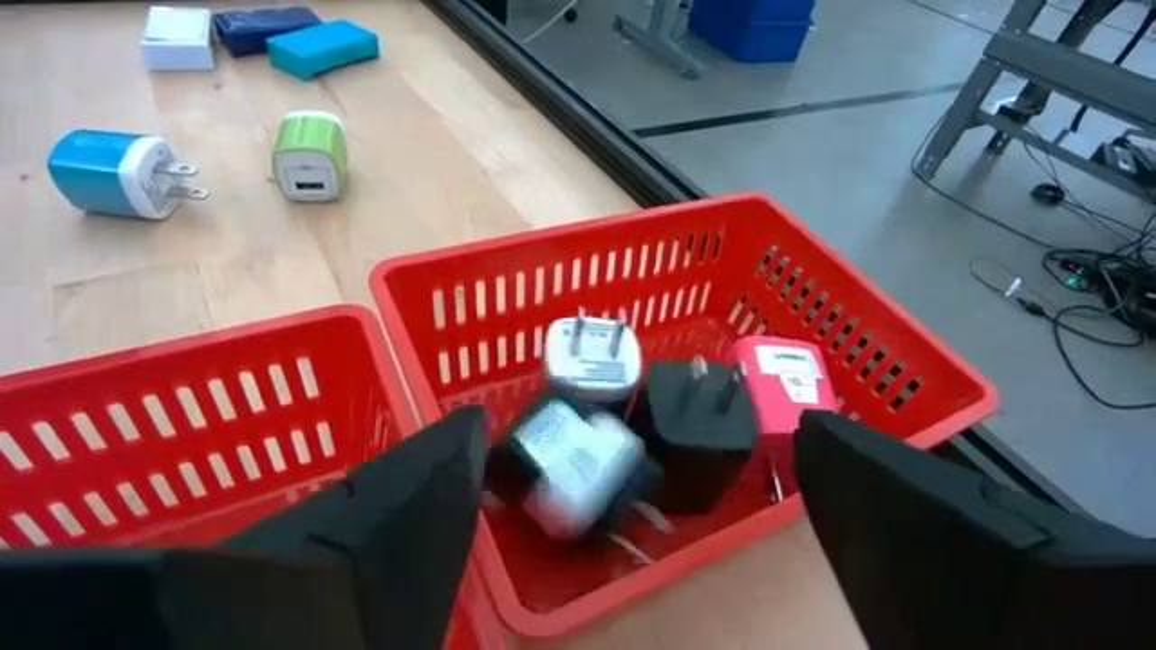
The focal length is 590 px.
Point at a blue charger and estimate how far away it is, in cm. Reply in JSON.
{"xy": [118, 172], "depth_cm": 23.0}
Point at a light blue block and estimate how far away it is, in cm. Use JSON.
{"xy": [327, 46], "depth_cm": 36.4}
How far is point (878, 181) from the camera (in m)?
2.153
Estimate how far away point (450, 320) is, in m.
0.186
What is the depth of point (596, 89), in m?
2.356
